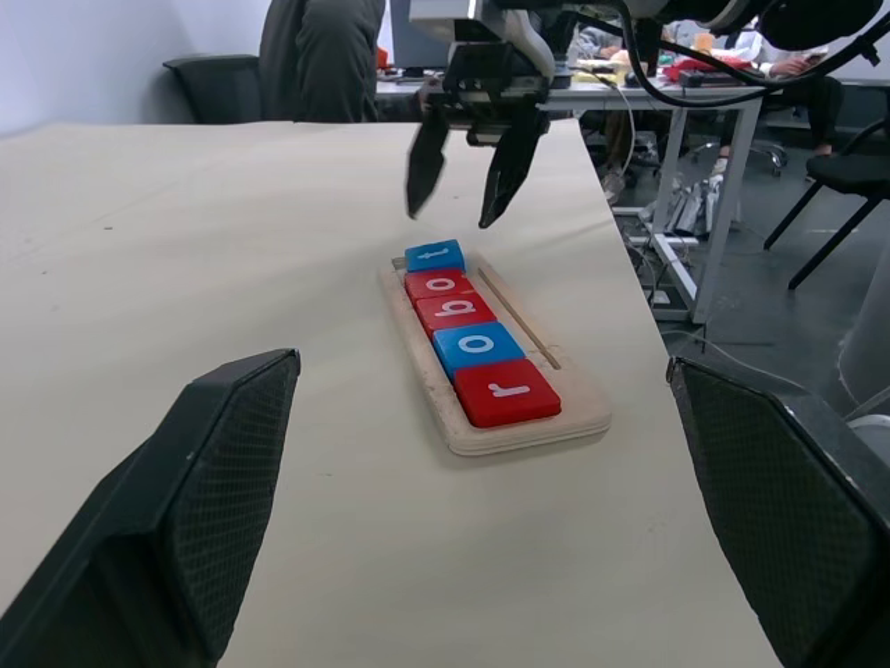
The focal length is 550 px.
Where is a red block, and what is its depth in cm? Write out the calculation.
Position in the image: (508, 393)
Endpoints: (461, 400), (549, 386)
Span in pixels = sqrt((549 - 461)^2 + (400 - 386)^2) = 89 px
Real span ≈ 3.2 cm
Depth = focal length * real span / span in pixels = 550 * 3.2 / 89 = 19.8 cm
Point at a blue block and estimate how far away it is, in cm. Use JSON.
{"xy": [477, 344], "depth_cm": 21.9}
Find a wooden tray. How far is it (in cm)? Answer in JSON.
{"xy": [586, 416], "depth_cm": 18.8}
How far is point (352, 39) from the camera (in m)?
0.88
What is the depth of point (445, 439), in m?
0.18
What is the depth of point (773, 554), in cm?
7.0
